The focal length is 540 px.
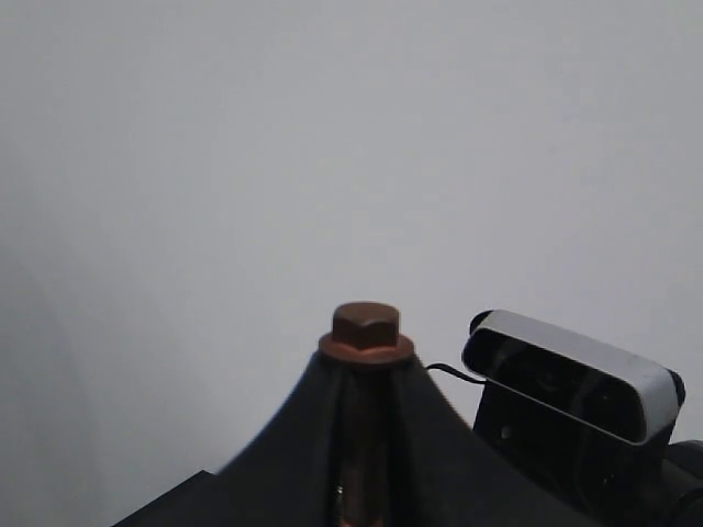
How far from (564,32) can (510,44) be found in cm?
5.4

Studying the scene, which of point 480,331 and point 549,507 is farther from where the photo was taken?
point 480,331

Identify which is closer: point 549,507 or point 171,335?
point 549,507

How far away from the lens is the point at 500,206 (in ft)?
2.064

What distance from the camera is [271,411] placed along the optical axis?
2.646 feet

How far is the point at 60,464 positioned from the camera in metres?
0.881

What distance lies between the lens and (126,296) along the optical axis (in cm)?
84.2

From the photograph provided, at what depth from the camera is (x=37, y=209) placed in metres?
0.800

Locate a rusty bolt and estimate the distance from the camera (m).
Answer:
[365, 329], 0.107 m

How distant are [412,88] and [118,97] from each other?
40.5 centimetres

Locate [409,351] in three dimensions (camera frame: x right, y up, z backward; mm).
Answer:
(12, -23, -110)

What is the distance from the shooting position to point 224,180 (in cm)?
74.6

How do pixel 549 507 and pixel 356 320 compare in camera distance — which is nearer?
pixel 549 507

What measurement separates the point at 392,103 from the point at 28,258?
1.918 feet

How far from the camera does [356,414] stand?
0.109m

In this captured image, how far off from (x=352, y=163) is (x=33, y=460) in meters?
0.678

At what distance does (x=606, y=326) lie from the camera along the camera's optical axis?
61.4cm

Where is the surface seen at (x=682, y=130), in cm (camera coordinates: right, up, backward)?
(33.0, 11.0, -54.7)
